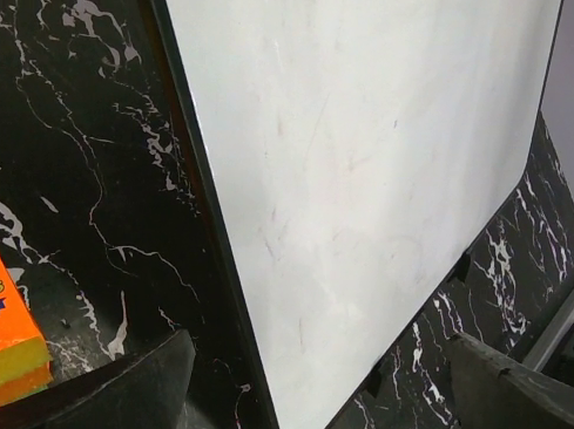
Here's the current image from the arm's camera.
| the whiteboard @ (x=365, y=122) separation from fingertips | 11.2 cm |
